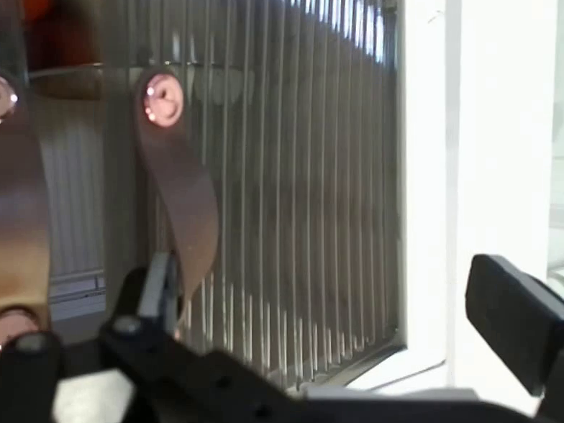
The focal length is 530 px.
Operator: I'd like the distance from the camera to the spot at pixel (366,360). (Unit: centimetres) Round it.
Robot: 30 cm from the camera.
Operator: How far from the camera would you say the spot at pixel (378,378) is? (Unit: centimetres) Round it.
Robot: That's 30 cm.
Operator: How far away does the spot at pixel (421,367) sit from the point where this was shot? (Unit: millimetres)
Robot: The camera is 321 mm from the spot at pixel (421,367).
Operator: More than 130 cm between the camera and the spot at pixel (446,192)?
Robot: No.
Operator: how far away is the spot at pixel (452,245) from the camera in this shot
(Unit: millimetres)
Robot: Estimated at 642 mm.
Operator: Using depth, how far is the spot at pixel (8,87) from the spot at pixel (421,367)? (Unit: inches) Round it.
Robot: It comes to 11 in.
